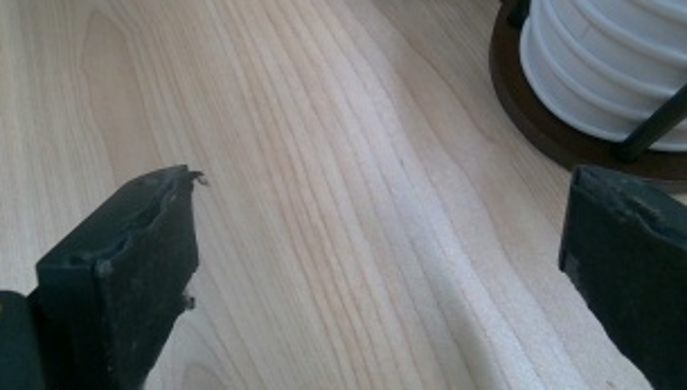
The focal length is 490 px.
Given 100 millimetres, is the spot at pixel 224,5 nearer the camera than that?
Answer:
No
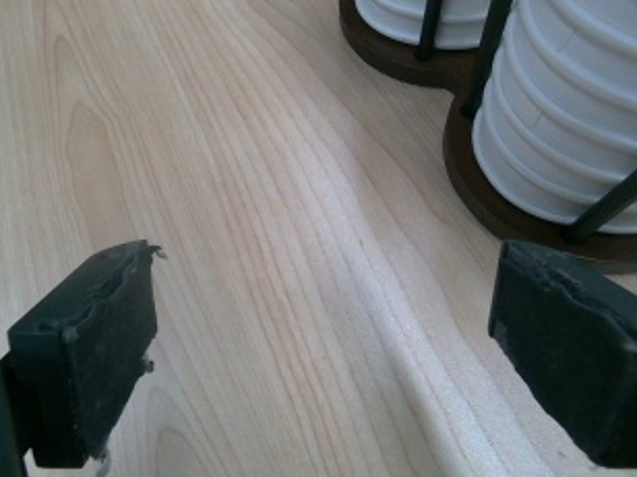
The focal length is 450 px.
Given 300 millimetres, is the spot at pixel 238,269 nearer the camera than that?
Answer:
Yes
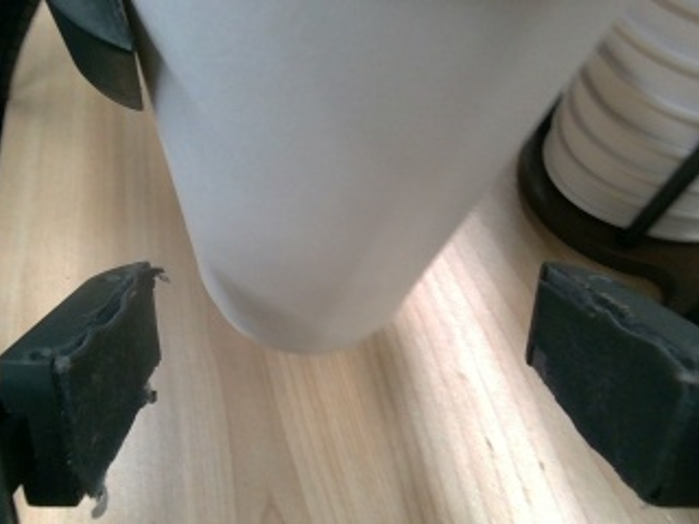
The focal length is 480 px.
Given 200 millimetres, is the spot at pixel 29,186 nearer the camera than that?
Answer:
No
